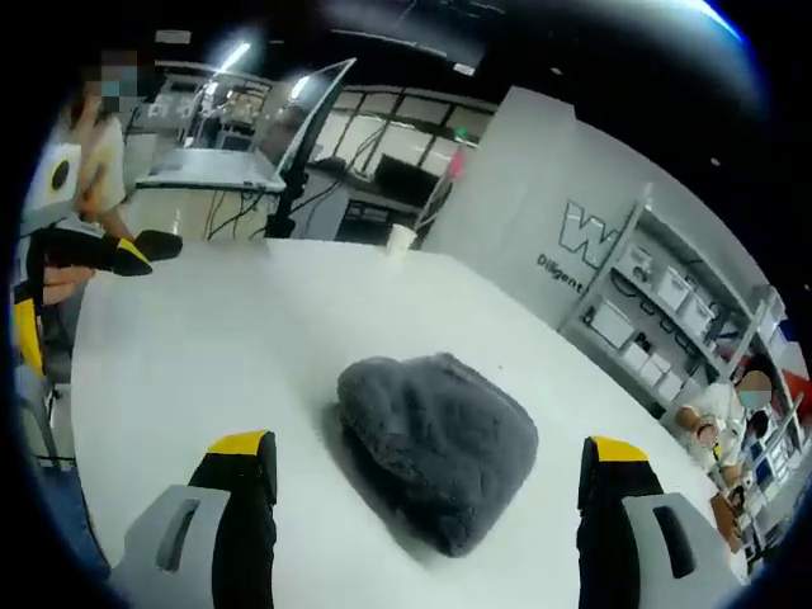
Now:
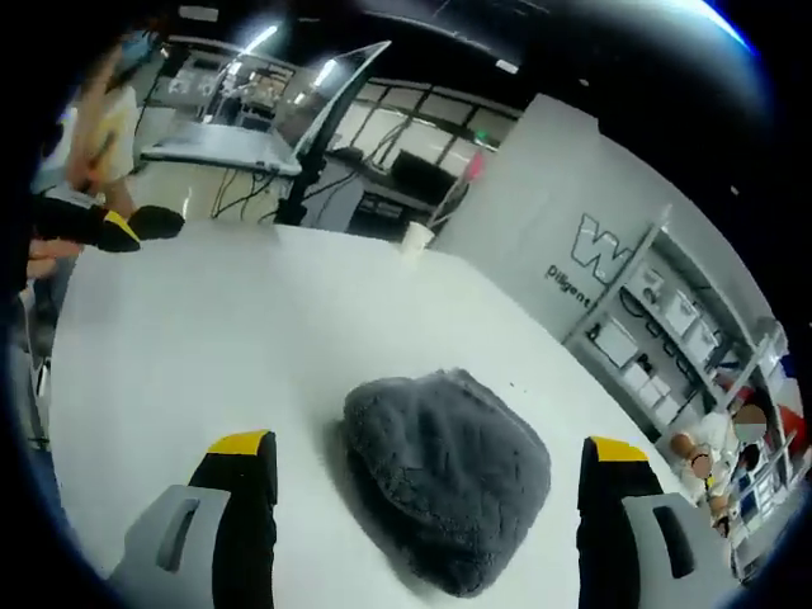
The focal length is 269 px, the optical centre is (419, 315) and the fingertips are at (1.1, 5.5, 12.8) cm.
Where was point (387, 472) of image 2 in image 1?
[375, 438]
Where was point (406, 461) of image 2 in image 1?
[392, 428]
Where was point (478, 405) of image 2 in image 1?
[460, 382]
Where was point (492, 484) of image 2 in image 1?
[471, 446]
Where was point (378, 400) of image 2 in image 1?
[365, 378]
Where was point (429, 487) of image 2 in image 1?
[413, 450]
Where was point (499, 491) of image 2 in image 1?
[477, 452]
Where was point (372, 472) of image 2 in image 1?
[362, 439]
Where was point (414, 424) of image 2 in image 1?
[399, 400]
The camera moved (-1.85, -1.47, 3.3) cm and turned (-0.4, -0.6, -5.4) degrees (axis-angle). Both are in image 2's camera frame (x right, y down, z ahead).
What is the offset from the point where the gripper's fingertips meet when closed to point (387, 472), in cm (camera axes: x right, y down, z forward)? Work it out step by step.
Same point in image 1: (375, 438)
Lens distortion: too large to triangulate
Estimated depth ≈ 15.3 cm
Right of the camera ≈ -2.1 cm
Down from the camera ≈ 10.2 cm
Offset = (right, down, depth) - fingertips = (-2.1, 10.2, 15.3) - (1.1, 5.5, 12.8) = (-3.2, 4.7, 2.5) cm
Between the fingers? no
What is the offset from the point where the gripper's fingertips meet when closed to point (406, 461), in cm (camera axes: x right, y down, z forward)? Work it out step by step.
Same point in image 1: (392, 428)
Lens distortion: too large to triangulate
Estimated depth ≈ 16.4 cm
Right of the camera ≈ -0.9 cm
Down from the camera ≈ 9.9 cm
Offset = (right, down, depth) - fingertips = (-0.9, 9.9, 16.4) - (1.1, 5.5, 12.8) = (-2.0, 4.4, 3.6) cm
Between the fingers? no
